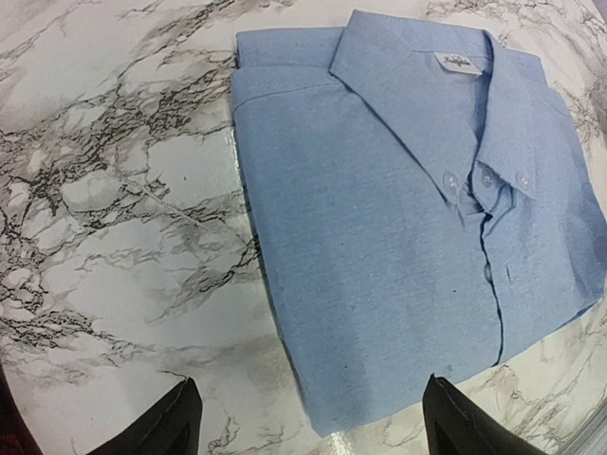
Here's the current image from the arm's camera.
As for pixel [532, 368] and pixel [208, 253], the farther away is pixel [532, 368].
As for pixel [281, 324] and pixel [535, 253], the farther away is pixel [535, 253].
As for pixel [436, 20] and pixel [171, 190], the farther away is pixel [436, 20].
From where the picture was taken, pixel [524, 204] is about 0.180 meters away.
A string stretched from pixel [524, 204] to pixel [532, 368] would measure 0.144 meters.
